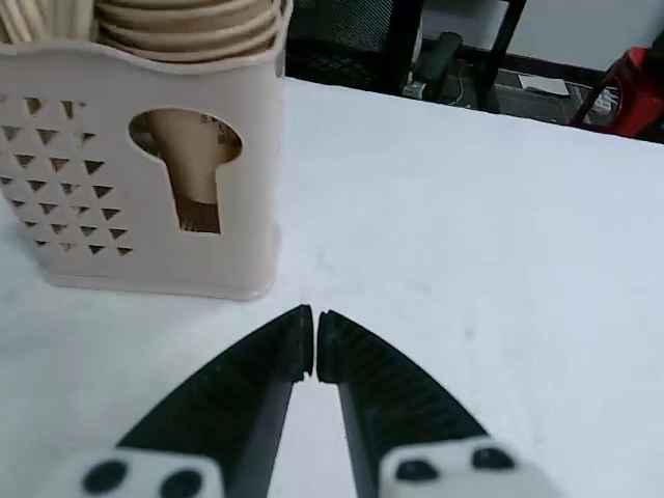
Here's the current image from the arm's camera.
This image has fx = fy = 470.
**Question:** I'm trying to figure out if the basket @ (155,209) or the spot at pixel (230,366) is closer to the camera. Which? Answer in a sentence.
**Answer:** The spot at pixel (230,366) is closest.

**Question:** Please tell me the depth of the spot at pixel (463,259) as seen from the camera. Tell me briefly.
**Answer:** Roughly 13.7 inches.

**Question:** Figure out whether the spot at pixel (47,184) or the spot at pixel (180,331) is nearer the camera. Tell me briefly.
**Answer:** The spot at pixel (47,184), it seems.

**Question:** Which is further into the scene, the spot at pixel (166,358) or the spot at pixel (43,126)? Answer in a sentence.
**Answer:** The spot at pixel (166,358) is further.

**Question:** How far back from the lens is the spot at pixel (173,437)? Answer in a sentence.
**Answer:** I'd estimate 3.3 inches.

